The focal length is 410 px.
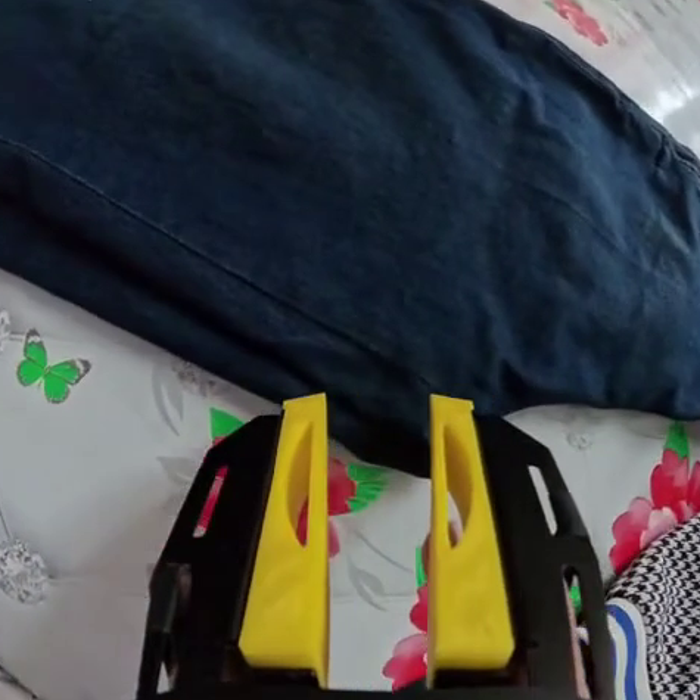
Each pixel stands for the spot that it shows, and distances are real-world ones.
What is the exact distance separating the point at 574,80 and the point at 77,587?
53.9 cm

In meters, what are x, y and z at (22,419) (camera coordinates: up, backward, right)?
(-0.034, -0.201, -0.197)

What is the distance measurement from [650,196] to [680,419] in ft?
0.70

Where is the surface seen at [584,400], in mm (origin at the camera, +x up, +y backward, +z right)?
(-33, -280, 176)

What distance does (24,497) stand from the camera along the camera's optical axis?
0.19m

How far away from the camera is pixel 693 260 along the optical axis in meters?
0.33

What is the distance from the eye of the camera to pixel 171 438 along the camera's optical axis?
0.23 metres

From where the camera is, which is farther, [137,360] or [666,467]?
[666,467]

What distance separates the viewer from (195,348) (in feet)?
0.75

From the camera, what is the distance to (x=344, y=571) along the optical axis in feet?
0.79

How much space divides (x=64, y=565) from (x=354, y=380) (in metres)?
0.21

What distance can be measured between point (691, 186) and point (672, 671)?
49.6 cm

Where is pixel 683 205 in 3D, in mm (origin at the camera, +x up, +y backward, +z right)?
(161, -332, 335)

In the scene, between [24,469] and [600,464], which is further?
[600,464]

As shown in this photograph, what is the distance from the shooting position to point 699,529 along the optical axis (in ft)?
1.01

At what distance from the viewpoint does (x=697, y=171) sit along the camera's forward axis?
35.6 cm

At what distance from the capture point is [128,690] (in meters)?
0.18

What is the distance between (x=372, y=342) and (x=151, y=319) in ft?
0.42

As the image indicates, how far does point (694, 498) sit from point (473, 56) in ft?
1.64

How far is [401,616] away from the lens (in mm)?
248
